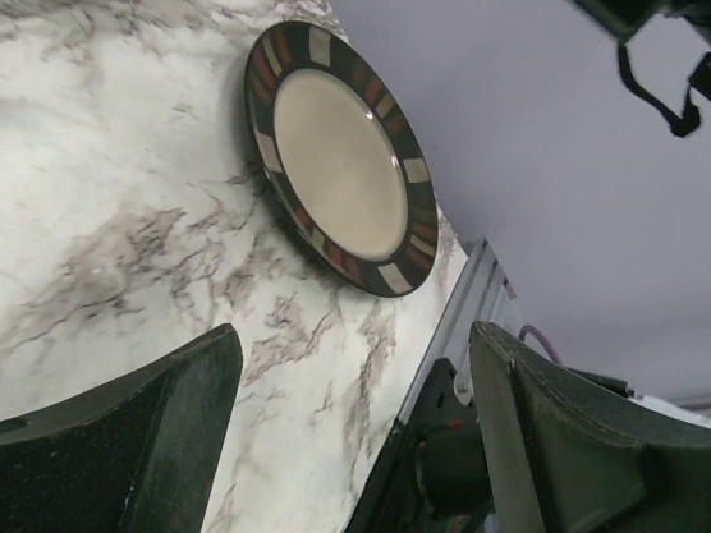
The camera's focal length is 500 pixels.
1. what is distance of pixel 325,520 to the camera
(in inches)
11.6 inches
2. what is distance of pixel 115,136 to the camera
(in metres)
0.261 metres
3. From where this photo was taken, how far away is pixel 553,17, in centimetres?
45.1 centimetres
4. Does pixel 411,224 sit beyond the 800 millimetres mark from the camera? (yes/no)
no
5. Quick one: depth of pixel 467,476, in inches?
12.9 inches
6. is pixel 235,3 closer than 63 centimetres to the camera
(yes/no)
yes
